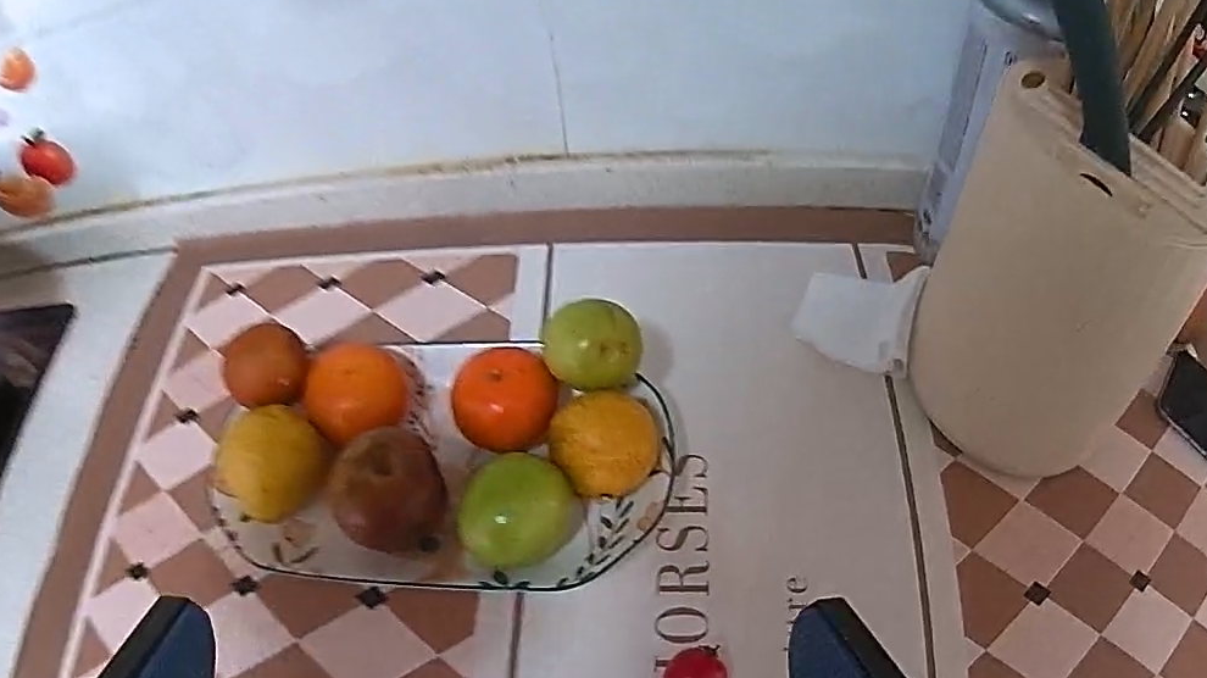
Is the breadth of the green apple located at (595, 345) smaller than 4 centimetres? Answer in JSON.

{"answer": false}

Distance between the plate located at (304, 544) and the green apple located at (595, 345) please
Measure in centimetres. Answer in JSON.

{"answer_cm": 20.2}

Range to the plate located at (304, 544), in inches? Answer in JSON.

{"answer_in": 16.7}

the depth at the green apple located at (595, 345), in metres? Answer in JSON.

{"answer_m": 0.391}

